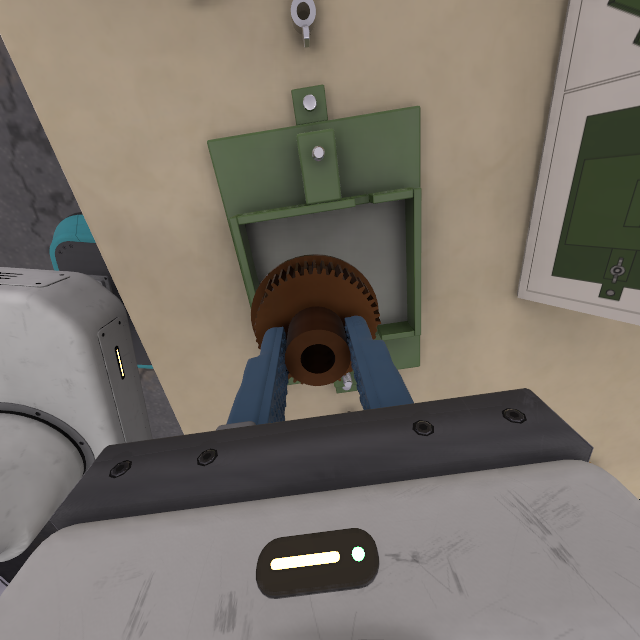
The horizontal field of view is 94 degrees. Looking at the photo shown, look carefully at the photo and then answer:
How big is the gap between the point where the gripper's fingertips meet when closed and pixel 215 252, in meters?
0.149

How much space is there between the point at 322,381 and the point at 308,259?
0.227 ft

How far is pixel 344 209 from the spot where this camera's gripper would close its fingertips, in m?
0.124

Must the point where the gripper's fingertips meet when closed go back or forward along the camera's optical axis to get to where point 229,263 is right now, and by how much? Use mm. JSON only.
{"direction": "forward", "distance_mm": 101}

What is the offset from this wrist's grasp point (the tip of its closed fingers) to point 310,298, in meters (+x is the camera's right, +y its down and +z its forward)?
(-0.003, -0.021, -0.004)

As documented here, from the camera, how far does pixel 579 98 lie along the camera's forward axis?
20.6 cm

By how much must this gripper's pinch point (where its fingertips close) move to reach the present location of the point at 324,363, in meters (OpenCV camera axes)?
(0.004, 0.013, -0.011)

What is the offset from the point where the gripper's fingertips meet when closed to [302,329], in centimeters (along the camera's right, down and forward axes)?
(-0.6, -0.5, -2.4)

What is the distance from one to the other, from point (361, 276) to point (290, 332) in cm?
5.7

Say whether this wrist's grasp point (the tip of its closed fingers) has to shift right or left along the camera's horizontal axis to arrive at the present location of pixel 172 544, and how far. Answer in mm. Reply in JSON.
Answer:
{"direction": "left", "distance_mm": 24}

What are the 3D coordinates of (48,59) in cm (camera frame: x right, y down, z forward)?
(-18.6, -17.8, 20.1)

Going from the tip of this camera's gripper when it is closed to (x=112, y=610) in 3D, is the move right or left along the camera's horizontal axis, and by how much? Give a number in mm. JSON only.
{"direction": "left", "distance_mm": 29}

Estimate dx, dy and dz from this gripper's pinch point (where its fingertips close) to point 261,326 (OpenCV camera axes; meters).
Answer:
(-0.031, -0.006, 0.002)

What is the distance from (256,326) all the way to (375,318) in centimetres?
6.8

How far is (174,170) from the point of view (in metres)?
0.232

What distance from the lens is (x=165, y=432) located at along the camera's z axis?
4.300 ft

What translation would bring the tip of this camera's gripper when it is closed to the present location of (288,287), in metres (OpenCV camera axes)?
(-0.015, -0.027, -0.007)

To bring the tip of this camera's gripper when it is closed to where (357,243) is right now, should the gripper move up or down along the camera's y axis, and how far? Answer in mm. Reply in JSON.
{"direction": "up", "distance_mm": 74}

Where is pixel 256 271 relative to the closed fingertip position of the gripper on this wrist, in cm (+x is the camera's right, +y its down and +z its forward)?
(-5.3, -5.2, 9.1)

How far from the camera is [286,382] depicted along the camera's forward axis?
13.8 centimetres
